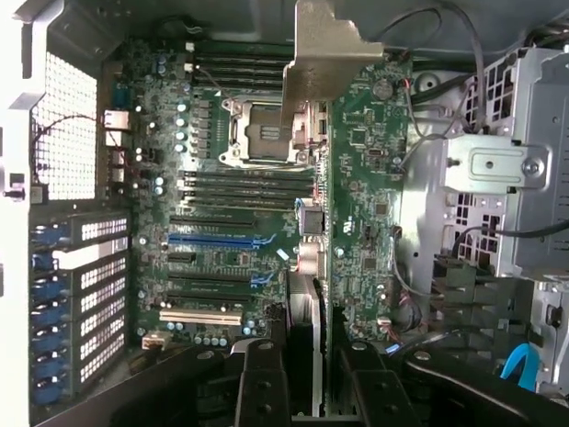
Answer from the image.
How far does pixel 374,262 lie from the point of view of this shot? (Unit: cm) A rough figure will do. Answer: about 39 cm
What's the camera depth reading for pixel 475,349? (Unit: cm) A rough figure will do. Answer: about 31 cm
Work out whether pixel 30,121 or pixel 302,324 is the more distant one. Answer: pixel 30,121
